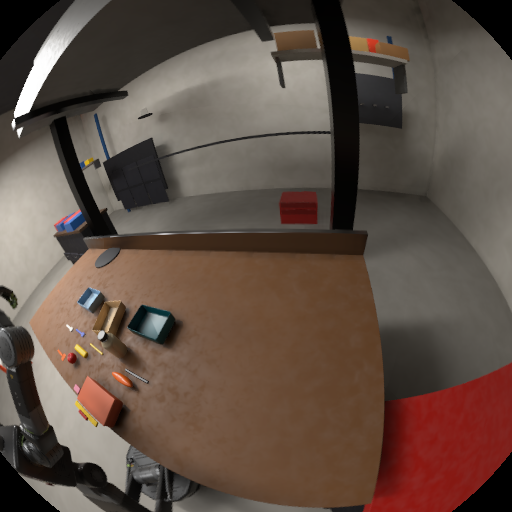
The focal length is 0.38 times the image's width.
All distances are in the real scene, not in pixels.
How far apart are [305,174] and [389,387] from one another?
12.766ft

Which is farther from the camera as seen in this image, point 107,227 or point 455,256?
point 107,227

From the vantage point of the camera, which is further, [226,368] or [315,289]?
[315,289]

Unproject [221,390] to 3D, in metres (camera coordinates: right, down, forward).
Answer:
(-0.103, 0.400, 0.476)

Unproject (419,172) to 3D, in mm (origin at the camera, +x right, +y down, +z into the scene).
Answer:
(3573, -1825, 2898)

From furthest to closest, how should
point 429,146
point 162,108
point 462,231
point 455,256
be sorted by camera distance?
point 162,108, point 429,146, point 462,231, point 455,256

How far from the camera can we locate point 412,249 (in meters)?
2.007

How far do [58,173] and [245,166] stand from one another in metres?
5.764

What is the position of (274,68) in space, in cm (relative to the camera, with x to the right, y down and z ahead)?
(34.6, -350.5, 241.4)

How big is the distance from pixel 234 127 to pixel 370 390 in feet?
14.269

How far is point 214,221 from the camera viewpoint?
3326 mm

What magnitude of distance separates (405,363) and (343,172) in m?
1.688

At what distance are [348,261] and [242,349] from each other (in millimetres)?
585

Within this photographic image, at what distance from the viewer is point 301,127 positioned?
3.134 metres

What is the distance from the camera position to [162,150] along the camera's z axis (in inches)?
157.27

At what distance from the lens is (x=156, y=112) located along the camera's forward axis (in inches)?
130.67

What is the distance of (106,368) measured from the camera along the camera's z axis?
1.733 feet

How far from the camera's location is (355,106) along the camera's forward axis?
105.1 cm

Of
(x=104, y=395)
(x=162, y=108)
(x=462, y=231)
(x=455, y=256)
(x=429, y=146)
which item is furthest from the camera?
(x=162, y=108)

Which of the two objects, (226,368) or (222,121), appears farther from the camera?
(222,121)

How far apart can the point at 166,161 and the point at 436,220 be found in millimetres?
6097

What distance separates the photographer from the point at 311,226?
8.984 feet

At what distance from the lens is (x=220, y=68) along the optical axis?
8.320 feet
